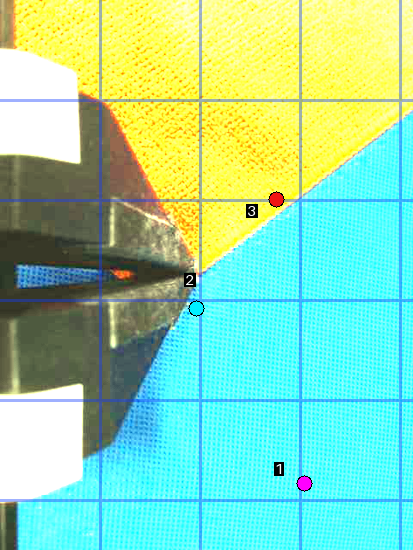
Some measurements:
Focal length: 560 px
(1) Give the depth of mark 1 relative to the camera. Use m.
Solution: About 0.172 meters.
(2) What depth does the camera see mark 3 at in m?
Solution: About 0.176 meters.
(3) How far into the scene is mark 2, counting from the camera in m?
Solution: About 0.167 meters.
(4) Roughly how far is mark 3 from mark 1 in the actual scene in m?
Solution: About 0.088 meters.
